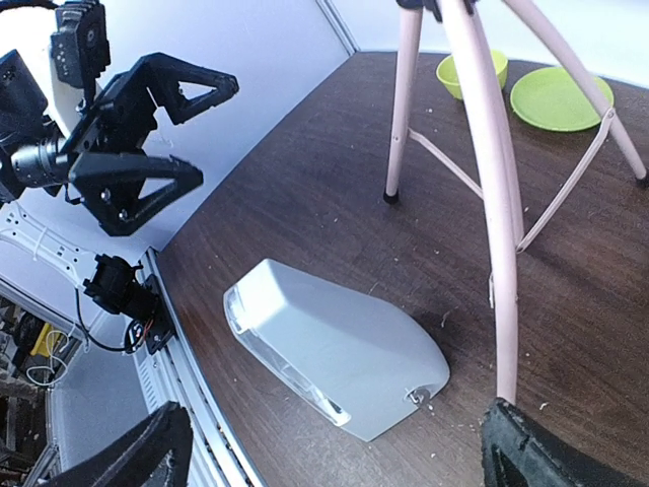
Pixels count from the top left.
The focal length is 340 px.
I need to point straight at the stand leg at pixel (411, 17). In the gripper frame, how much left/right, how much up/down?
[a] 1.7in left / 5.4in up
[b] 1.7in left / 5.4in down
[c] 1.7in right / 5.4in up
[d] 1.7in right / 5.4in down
c

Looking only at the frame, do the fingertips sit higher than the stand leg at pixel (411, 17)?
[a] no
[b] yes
a

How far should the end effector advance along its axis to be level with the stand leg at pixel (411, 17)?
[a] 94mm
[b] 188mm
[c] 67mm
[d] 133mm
d

